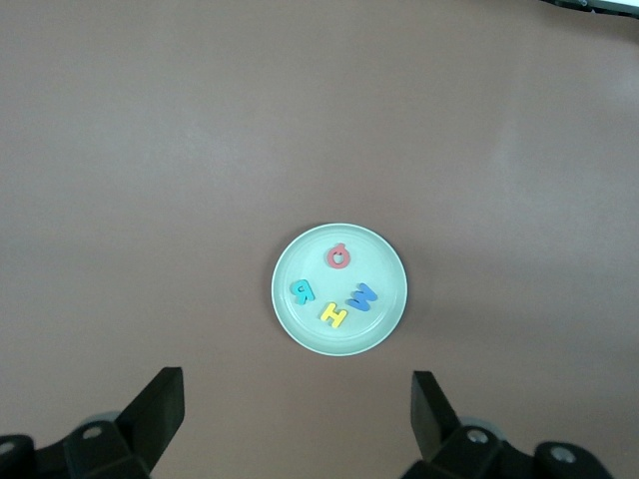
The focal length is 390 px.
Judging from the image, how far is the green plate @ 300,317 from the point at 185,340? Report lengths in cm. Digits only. 18.5
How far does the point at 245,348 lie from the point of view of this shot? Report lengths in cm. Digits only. 60.4
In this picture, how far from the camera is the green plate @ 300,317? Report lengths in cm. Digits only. 58.9
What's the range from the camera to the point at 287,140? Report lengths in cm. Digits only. 56.8
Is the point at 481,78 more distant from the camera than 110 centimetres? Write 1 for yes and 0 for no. 0
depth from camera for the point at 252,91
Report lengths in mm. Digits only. 560
